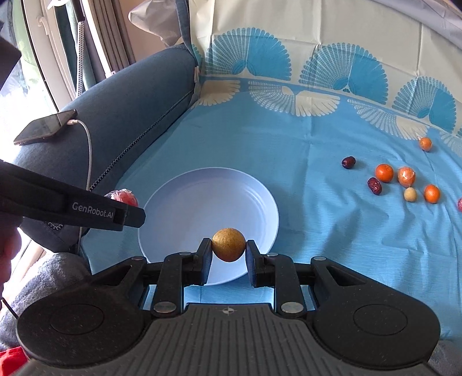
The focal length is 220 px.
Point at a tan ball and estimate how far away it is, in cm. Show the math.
Location: (228, 242)
Opposite edges: (217, 256), (240, 232)
Size in the image = √((240 − 217)² + (256 − 232)²) = 33 px
Real size ≈ 2.1 cm
Depth = focal length × real size / size in the image = 220 × 2.1 / 33 = 14.0 cm
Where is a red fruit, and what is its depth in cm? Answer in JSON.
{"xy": [374, 184], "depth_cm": 31.3}
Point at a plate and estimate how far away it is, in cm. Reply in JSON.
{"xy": [202, 201], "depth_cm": 33.6}
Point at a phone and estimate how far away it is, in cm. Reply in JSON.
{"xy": [50, 122], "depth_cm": 28.1}
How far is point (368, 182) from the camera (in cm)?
32.5
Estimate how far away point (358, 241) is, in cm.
26.5
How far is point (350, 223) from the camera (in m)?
0.283
